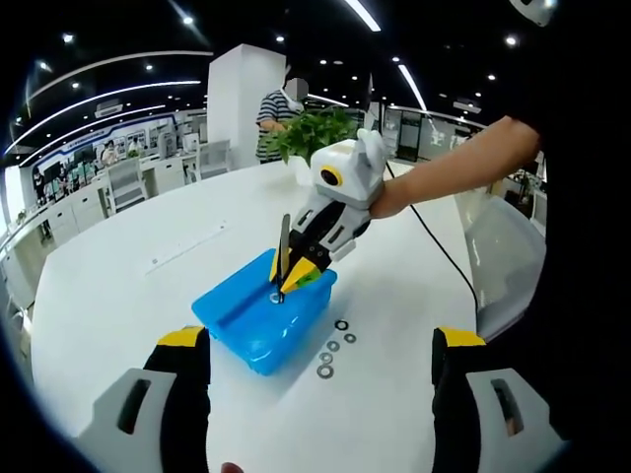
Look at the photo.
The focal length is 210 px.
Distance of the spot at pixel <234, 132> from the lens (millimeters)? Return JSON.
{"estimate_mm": 2747}

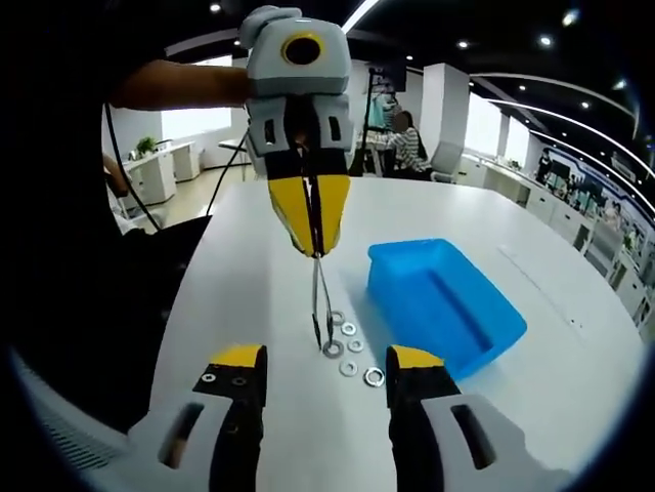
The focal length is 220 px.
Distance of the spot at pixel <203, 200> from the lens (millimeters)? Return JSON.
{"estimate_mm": 2440}

